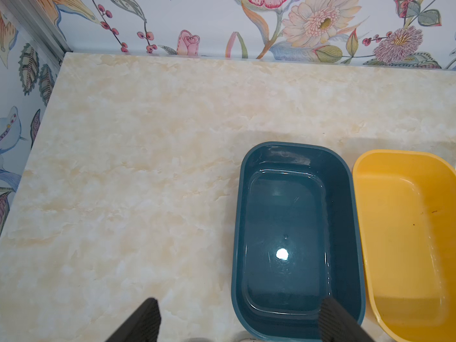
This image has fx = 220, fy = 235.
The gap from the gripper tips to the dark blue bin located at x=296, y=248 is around 26 cm.
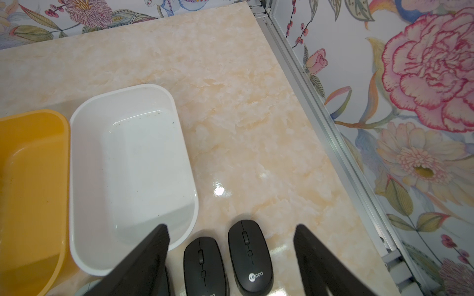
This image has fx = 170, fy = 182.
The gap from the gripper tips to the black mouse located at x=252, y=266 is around 18 cm.
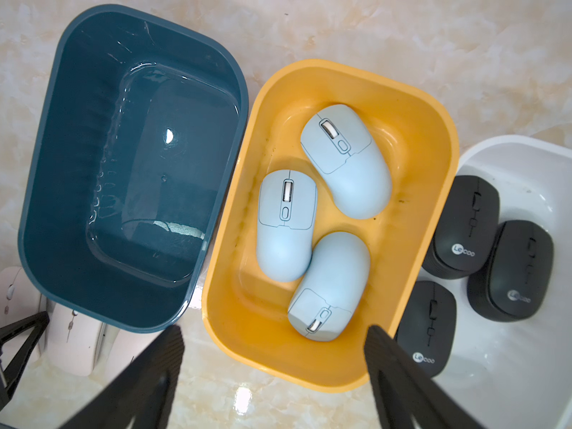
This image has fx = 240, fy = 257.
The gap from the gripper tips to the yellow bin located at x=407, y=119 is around 20 cm.
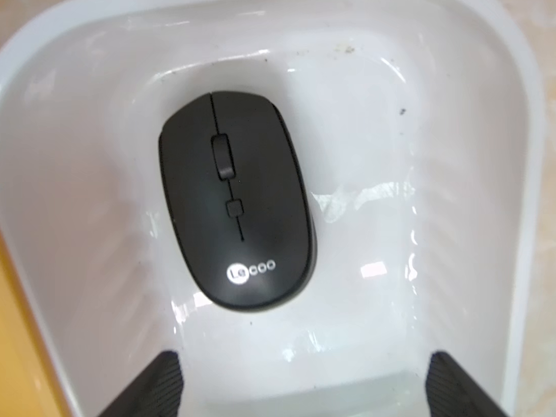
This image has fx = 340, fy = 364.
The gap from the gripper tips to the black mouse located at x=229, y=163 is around 8 cm.
